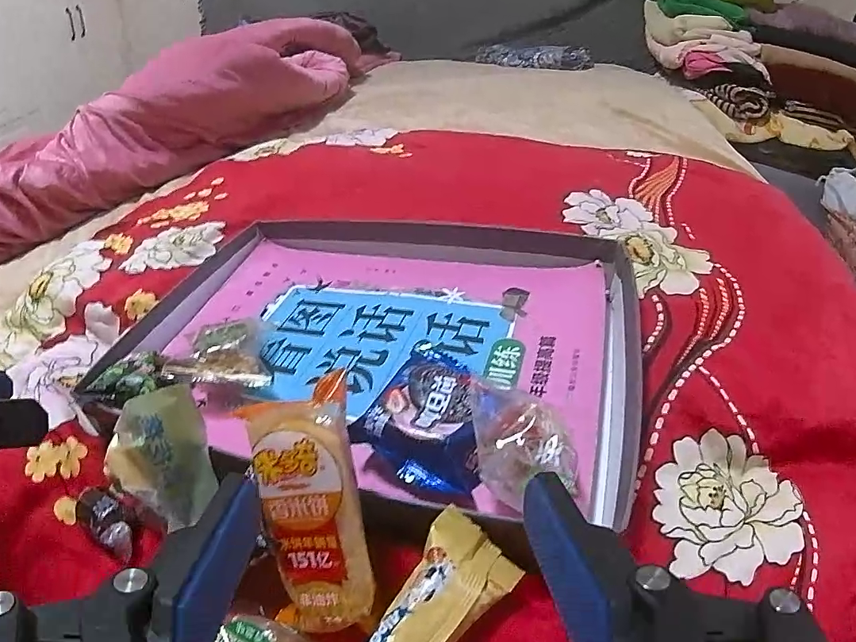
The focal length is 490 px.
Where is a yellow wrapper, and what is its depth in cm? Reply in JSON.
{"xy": [464, 574], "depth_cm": 15.3}
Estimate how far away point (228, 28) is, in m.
1.876
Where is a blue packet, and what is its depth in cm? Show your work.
Location: (416, 424)
Edges: (396, 478), (471, 387)
Size in the image = √((471 − 396)² + (478 − 387)²) = 118 px
True size ≈ 5.3 cm
Depth = focal length × true size / size in the image = 490 × 5.3 / 118 = 22.0 cm
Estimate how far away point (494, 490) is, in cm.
17.1
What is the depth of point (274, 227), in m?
0.399
